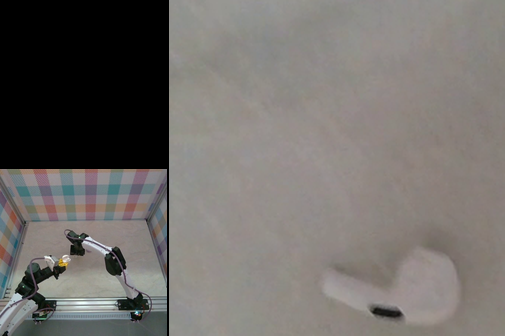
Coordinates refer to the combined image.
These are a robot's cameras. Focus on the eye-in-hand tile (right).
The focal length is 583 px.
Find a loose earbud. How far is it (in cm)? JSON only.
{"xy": [403, 288], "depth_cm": 13.9}
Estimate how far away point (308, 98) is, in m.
0.13
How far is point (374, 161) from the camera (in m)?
0.13
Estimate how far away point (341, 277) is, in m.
0.14
